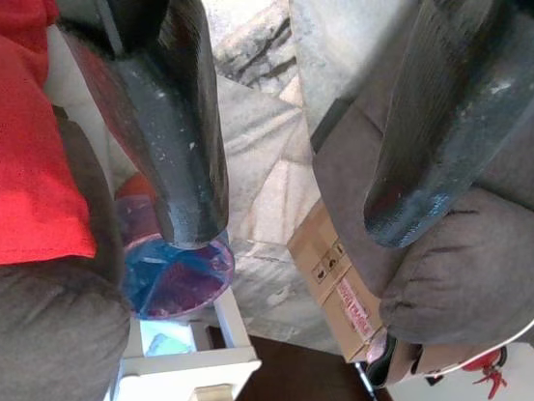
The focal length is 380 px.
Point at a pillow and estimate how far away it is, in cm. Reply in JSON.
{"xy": [472, 282], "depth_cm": 57.9}
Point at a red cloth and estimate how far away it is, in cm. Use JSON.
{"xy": [19, 205], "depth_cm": 32.7}
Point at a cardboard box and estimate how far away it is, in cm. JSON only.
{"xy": [351, 306], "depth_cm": 99.8}
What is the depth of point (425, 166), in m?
0.070
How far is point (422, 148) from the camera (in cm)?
7.0
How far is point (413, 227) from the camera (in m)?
0.089
